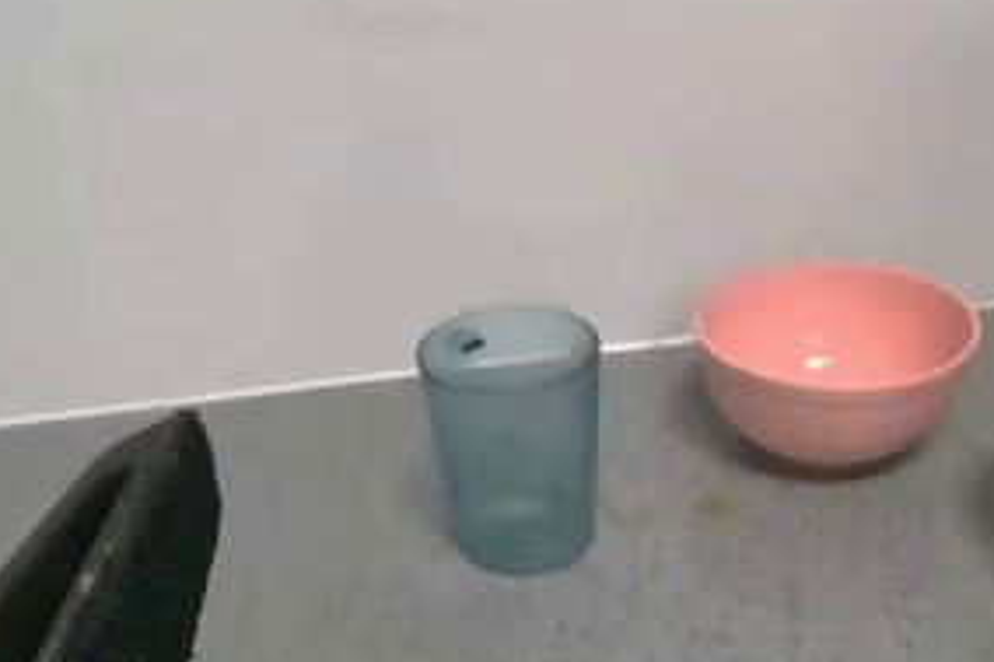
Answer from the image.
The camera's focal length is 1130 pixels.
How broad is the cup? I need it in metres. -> Roughly 0.075 m.
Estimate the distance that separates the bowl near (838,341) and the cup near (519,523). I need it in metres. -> Roughly 0.237 m.
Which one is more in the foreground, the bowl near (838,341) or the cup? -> The cup.
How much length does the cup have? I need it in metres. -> Roughly 0.129 m.
